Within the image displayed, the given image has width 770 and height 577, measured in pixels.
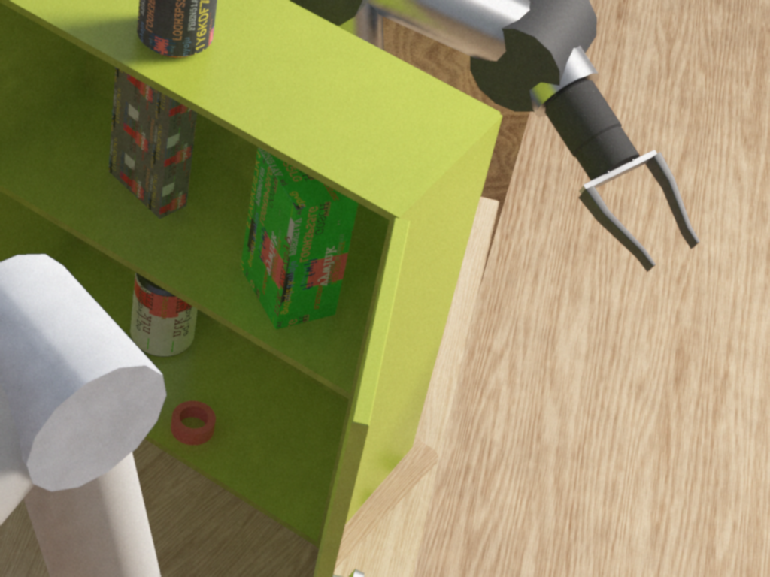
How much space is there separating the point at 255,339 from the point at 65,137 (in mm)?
343

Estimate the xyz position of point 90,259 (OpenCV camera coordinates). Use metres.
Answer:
(-0.356, -0.035, 2.174)

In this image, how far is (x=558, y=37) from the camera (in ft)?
6.313

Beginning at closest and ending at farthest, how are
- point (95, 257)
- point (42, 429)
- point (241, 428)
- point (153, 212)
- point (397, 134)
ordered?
point (42, 429) → point (397, 134) → point (153, 212) → point (241, 428) → point (95, 257)

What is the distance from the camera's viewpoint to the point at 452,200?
5.586 feet

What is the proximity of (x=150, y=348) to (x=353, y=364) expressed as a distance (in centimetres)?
36.9

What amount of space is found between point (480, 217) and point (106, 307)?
0.521 metres

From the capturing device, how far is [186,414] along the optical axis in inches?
79.59

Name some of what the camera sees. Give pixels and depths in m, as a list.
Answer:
- box (295, 242): 1.720 m

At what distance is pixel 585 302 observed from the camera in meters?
3.463

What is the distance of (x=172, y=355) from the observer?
2.082 meters

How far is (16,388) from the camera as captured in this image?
110.2 centimetres

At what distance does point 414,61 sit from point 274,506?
68.0 centimetres

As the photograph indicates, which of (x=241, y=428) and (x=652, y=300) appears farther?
(x=652, y=300)

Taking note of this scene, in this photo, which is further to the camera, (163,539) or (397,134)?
(163,539)

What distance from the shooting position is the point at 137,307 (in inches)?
80.40

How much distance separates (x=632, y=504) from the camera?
3.132m

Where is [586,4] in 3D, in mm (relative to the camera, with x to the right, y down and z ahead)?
(222, -314, 1980)
